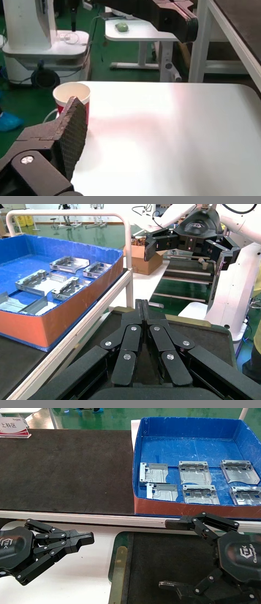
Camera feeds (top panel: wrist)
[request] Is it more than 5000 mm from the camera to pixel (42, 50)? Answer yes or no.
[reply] no
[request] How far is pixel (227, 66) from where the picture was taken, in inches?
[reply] approximately 43.3 in
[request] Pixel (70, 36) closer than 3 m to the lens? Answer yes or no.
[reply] yes
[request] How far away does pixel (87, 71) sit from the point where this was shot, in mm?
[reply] approximately 2253 mm
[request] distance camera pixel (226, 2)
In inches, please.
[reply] approximately 34.4 in
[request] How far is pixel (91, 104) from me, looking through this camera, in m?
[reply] approximately 0.820 m
